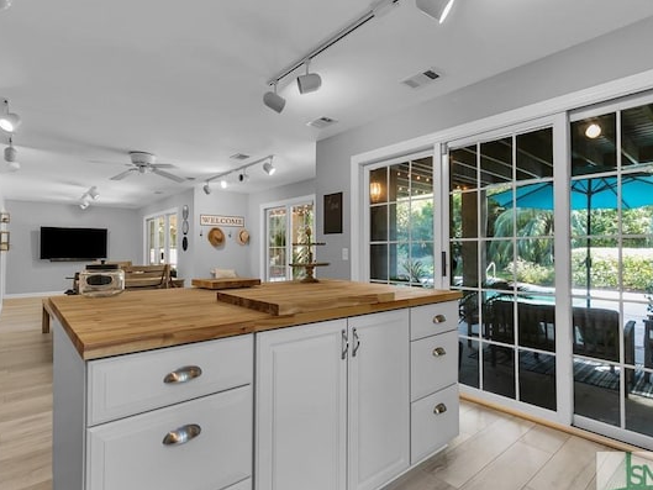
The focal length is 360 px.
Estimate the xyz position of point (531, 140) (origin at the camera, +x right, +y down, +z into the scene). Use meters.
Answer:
(1.42, -0.73, 2.51)

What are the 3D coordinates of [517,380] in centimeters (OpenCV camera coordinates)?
(134, 95, 255)

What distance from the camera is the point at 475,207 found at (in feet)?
9.23

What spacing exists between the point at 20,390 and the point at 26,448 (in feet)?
3.82

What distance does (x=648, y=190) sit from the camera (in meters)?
2.05

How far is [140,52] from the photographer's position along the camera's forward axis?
7.60ft

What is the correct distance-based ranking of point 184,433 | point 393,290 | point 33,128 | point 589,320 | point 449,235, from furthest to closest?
point 33,128 > point 449,235 > point 589,320 > point 393,290 > point 184,433

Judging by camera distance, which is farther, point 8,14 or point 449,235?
point 449,235

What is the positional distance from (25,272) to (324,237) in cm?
881

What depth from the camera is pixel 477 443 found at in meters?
2.11

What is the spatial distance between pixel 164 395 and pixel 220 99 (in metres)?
2.66

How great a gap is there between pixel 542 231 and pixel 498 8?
1392 mm

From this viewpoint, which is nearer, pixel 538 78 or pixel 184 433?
pixel 184 433

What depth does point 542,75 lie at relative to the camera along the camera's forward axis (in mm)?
2388

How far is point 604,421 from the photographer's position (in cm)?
219

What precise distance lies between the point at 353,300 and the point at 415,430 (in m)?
0.73

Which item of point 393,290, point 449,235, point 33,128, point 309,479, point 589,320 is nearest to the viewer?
point 309,479

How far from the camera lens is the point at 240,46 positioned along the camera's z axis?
2248 mm

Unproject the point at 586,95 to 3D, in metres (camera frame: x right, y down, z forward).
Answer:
(1.57, -0.90, 2.18)

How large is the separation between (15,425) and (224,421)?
7.13ft

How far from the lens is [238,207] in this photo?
7720 millimetres

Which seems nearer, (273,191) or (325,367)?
(325,367)

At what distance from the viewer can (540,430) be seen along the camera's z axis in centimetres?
228
